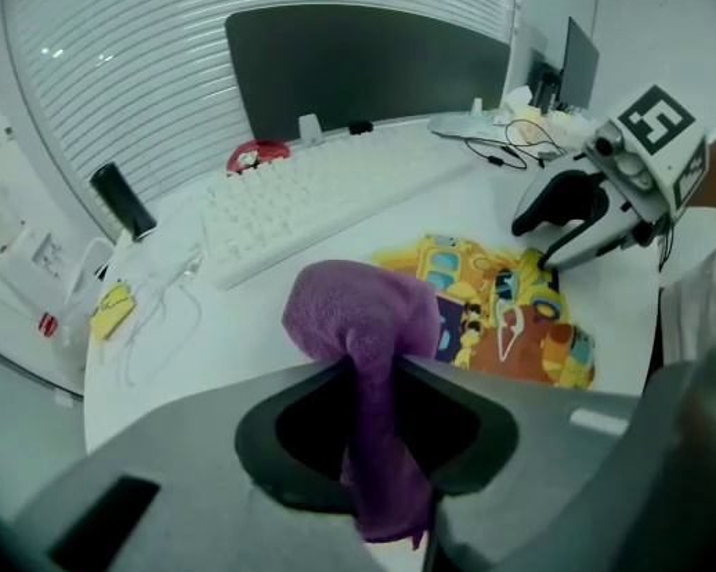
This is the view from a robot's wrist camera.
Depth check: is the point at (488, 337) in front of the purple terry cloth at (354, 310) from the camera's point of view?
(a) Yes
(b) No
(b)
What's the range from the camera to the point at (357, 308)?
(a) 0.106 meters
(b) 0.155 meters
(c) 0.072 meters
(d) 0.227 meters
(a)
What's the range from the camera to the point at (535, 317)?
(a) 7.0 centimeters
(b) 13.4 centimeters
(b)
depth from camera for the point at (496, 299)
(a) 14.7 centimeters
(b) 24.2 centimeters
(a)
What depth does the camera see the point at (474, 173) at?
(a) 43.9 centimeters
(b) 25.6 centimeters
(b)
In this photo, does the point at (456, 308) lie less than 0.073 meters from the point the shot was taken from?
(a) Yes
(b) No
(b)
